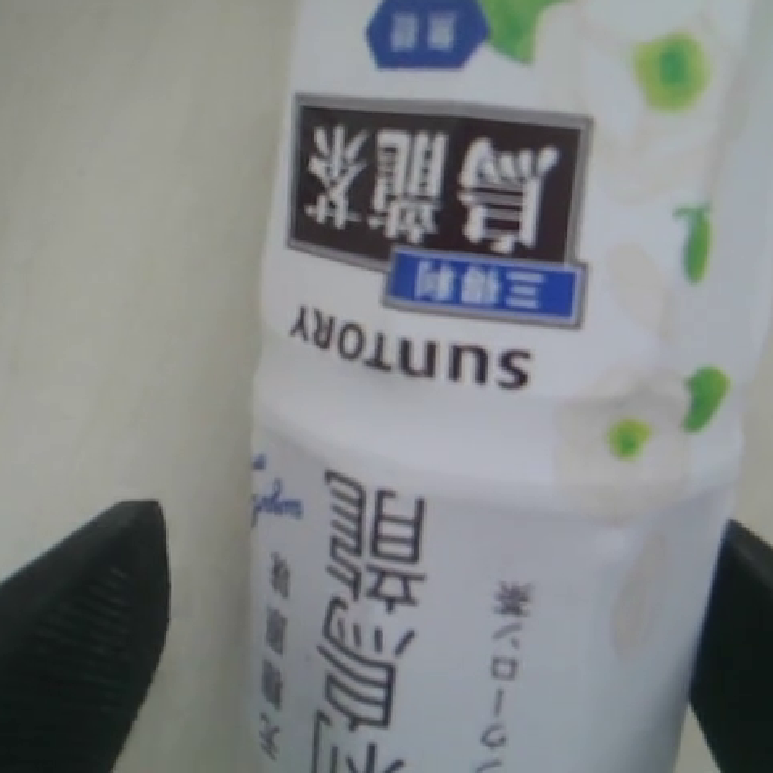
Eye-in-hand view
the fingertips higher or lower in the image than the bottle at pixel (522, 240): lower
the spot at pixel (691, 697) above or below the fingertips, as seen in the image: below
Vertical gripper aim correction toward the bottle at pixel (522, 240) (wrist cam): up
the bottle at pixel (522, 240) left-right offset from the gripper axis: 0.008 m to the right
